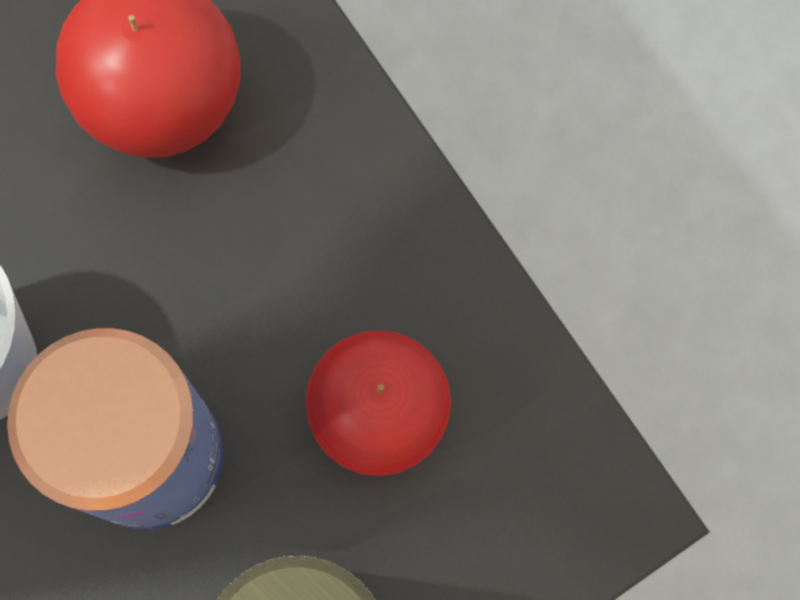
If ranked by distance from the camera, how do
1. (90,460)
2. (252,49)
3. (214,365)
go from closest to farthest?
(90,460) → (214,365) → (252,49)

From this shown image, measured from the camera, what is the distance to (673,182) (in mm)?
1335

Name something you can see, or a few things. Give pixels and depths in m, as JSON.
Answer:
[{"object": "can", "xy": [115, 430], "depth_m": 0.432}]

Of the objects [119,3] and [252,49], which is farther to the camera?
[252,49]

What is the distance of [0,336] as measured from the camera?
55.8cm

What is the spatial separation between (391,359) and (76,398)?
0.136 meters

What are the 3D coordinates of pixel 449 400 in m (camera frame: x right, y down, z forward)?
(0.021, 0.044, 0.527)

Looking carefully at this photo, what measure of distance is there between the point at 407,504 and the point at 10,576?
178mm

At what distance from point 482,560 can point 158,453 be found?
0.591 feet

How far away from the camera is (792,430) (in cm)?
127.4

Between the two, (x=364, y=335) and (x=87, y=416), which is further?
(x=364, y=335)

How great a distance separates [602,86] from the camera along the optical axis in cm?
135.9

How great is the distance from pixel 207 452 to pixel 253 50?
21.6 centimetres

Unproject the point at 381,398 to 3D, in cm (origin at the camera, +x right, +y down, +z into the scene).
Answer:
(-0.8, 4.1, 50.4)

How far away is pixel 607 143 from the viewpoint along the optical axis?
1.343 m

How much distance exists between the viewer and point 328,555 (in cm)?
54.4

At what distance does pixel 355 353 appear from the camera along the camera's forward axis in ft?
1.684

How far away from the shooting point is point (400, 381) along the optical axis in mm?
507
